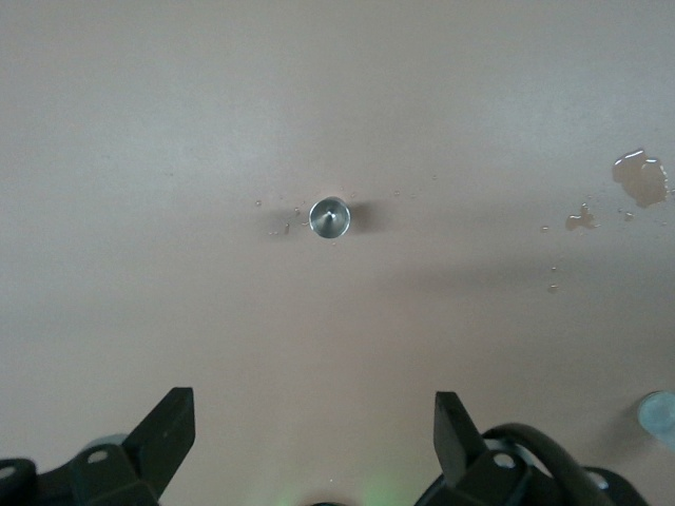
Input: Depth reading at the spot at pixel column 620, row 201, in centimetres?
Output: 58.6 cm
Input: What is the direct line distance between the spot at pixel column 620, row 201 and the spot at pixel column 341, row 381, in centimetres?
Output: 49.4 cm
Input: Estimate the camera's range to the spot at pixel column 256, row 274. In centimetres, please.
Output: 61.6 cm
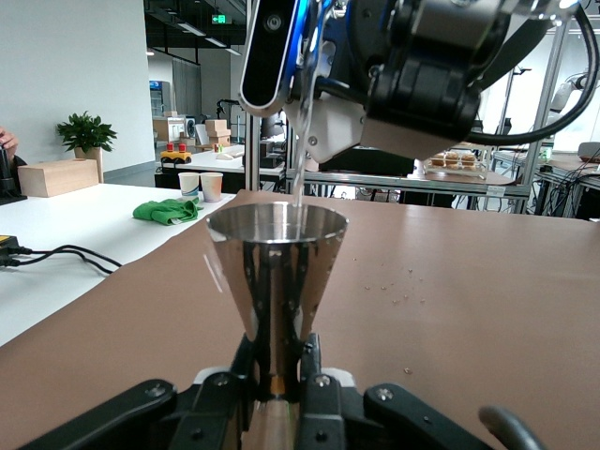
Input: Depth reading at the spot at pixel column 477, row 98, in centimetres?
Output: 16.9 cm
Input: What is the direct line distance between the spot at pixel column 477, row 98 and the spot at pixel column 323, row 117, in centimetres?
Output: 10.1 cm
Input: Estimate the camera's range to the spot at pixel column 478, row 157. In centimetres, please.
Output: 197.3 cm
